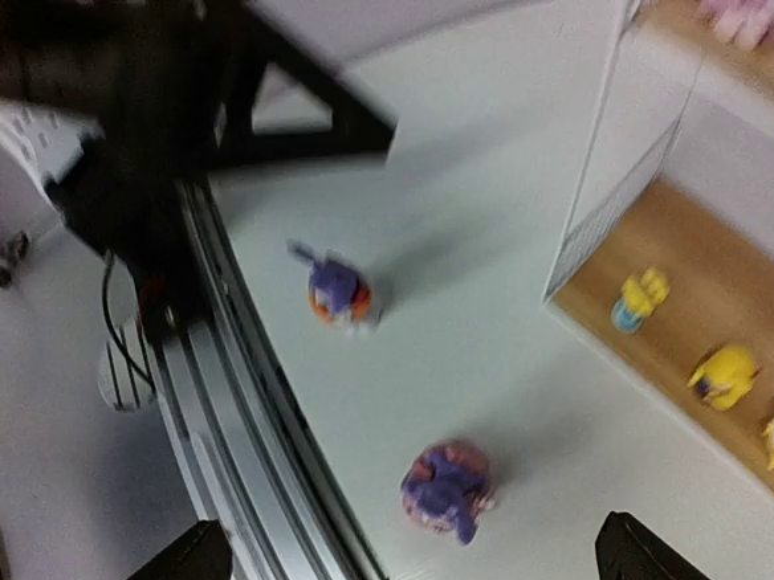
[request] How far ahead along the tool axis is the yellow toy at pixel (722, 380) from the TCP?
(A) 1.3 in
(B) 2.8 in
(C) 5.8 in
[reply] C
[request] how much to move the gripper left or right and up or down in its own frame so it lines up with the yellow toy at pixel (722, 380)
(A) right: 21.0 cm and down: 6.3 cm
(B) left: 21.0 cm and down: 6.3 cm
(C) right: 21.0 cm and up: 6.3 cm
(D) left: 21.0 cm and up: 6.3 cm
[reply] A
